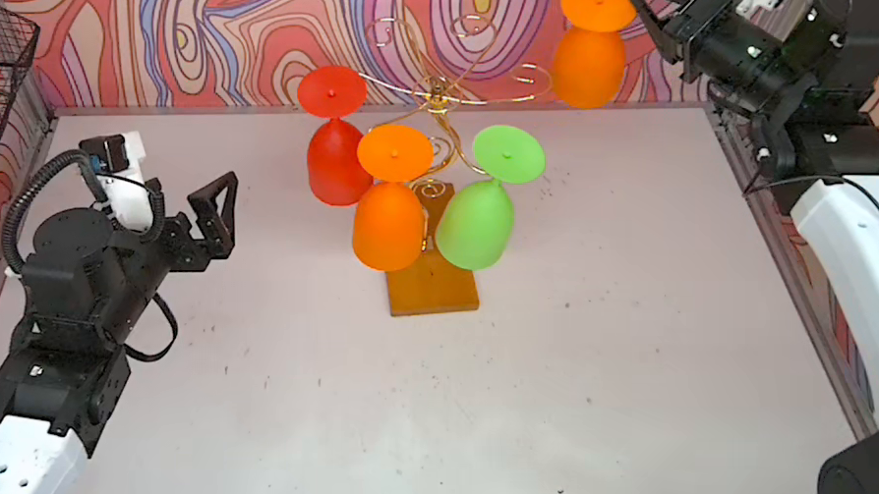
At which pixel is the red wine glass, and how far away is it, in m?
(337, 92), 0.786 m
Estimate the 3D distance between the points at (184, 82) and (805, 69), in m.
0.932
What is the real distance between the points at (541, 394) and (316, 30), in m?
0.650
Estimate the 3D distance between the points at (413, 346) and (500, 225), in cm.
25.3
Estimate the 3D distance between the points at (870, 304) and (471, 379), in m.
0.514
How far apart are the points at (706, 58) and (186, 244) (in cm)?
49.5
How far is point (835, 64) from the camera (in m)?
0.540
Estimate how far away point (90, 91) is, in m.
1.250
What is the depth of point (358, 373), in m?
0.930
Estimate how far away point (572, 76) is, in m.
0.804
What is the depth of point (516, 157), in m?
0.735
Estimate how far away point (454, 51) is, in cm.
121.1
